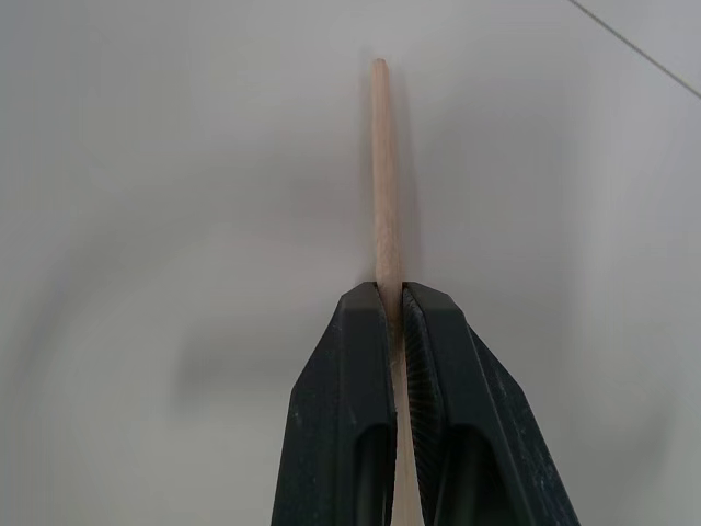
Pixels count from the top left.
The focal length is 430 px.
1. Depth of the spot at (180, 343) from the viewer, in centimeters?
roughly 9.6 cm
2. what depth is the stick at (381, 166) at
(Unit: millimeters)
roughly 103 mm
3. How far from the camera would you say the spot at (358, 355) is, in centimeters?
roughly 6.7 cm
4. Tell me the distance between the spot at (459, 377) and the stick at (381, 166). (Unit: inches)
roughly 2.2 in
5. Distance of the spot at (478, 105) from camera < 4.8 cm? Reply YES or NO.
NO
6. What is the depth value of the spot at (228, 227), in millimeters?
roughly 98 mm
